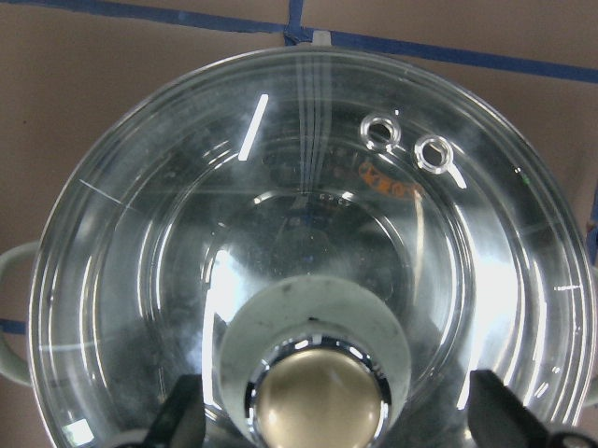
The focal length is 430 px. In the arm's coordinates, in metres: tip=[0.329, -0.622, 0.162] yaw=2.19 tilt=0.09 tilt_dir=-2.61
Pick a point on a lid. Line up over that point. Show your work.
Lid: at (487, 273)
Where the gripper would land: (332, 380)
Offset right in the image ≈ 0.089 m
Offset up in the image ≈ 0.028 m
Image right, in the arm's axes = (cos(yaw), sin(yaw)) = (cos(2.19), sin(2.19)) = (-0.580, 0.814)
Image up, in the arm's axes = (-sin(yaw), cos(yaw)) = (-0.814, -0.580)
Move = offset right * image right + offset up * image up = 0.089 * (-0.580, 0.814) + 0.028 * (-0.814, -0.580) = (-0.074, 0.056) m
New position = tip + move = (0.329, -0.622) + (-0.074, 0.056) = (0.255, -0.566) m
Distance to move = sqrt((-0.074)^2 + 0.056^2) = 0.093 m
Lined up before the move (within 0.02 m)? 0.093 >= 0.02, so no
